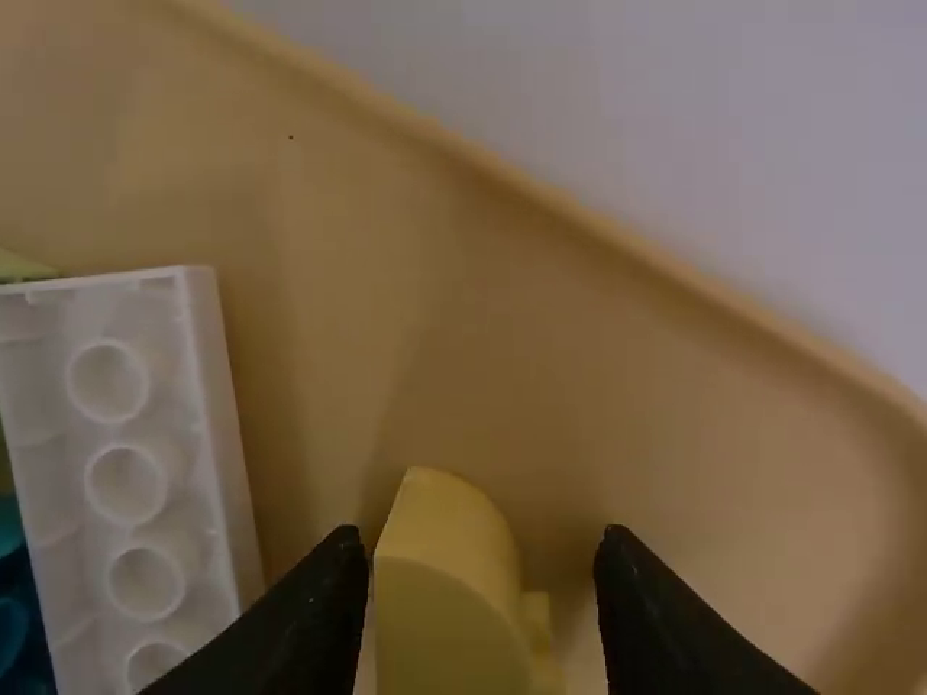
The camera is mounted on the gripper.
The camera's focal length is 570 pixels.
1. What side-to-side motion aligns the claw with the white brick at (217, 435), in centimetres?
3.9 centimetres left
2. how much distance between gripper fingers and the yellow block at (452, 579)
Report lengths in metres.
~0.024 metres
